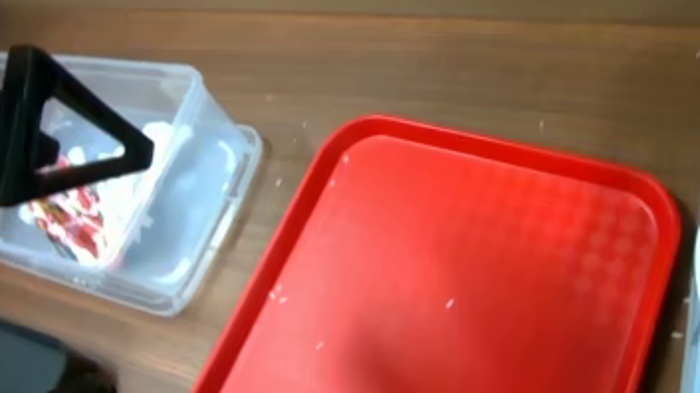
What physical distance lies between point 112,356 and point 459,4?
43.5 cm

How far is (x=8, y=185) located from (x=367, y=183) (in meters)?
0.320

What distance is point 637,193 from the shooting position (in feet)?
1.464

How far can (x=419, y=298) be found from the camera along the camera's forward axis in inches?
18.99

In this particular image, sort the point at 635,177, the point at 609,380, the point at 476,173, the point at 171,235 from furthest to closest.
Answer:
the point at 171,235 → the point at 476,173 → the point at 635,177 → the point at 609,380

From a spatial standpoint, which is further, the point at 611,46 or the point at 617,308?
the point at 611,46

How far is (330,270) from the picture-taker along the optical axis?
1.722 feet

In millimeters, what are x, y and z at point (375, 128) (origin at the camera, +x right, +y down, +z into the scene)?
(24, -60, 565)

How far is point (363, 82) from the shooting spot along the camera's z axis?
0.610 meters

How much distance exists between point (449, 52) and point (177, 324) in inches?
13.28

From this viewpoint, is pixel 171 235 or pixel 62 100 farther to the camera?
pixel 171 235

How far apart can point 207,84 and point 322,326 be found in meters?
0.319

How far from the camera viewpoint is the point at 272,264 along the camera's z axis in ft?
1.774

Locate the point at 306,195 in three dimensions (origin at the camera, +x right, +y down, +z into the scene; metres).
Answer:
(-0.035, -0.001, 0.557)

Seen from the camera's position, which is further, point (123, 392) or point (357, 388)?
point (123, 392)

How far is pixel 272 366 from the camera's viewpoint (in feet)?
1.662

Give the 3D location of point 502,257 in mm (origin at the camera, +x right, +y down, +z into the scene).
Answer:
(114, 45, 470)

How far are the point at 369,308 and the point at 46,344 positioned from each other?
30.5cm

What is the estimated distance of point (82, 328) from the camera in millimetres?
608

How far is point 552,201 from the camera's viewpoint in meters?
0.473

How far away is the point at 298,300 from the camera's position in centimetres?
52.4

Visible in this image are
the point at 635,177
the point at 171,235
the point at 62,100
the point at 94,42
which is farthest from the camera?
the point at 94,42

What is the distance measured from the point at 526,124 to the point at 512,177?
0.052m
